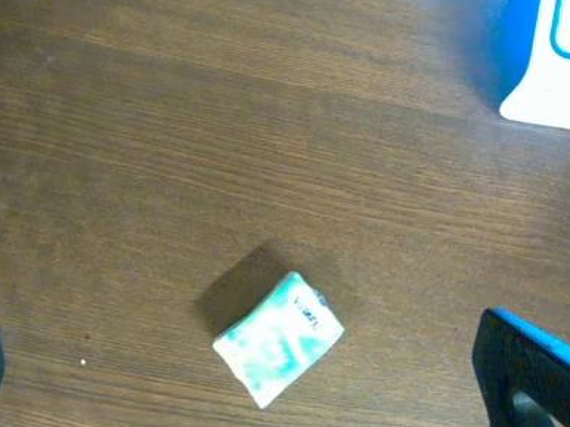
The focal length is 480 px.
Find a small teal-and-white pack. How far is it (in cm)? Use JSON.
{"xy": [285, 336], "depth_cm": 31.8}
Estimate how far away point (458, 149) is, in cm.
39.4
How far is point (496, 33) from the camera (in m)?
0.430
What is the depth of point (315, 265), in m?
0.362
